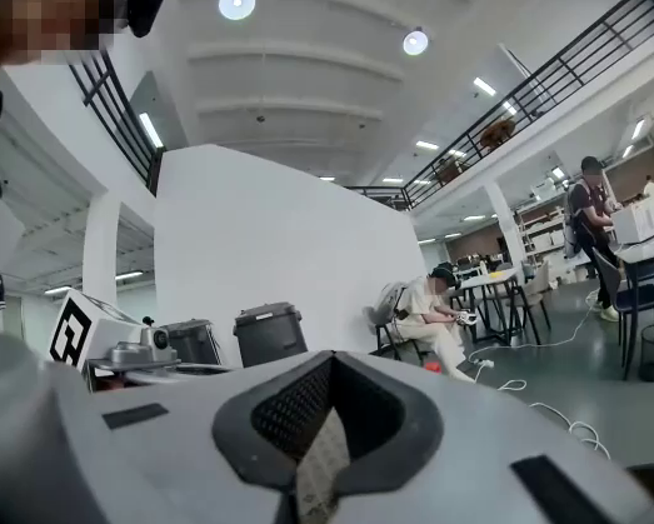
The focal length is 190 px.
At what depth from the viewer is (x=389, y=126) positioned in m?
4.796

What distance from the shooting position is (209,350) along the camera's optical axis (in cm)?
131.6

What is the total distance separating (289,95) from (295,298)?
15.596 ft

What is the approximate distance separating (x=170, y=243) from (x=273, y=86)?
13.696ft

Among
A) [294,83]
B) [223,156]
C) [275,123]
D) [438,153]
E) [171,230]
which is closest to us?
[171,230]

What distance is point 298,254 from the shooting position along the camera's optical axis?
2214 millimetres

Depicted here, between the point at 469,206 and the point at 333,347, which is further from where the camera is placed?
the point at 469,206

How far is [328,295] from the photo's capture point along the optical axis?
2.225 meters

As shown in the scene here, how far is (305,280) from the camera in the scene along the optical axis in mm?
2173

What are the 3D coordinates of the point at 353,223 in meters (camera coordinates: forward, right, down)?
(2.566, 0.363, -0.538)

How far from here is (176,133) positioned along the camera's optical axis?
265.1cm

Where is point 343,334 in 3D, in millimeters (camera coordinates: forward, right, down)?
(2183, 189, 870)

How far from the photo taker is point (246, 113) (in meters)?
3.699

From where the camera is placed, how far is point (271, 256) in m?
2.106

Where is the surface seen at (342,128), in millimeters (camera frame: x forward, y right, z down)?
(4854, 410, -3963)

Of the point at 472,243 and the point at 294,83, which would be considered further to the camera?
the point at 472,243

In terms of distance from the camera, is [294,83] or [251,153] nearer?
[294,83]

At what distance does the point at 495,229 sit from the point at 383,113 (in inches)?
235.41

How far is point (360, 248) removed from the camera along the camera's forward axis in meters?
2.515

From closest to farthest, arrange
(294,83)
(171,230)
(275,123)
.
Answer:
(171,230)
(294,83)
(275,123)

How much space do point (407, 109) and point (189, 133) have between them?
211.64 inches

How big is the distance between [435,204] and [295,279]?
12.663 ft

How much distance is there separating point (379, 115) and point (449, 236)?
5.577 m
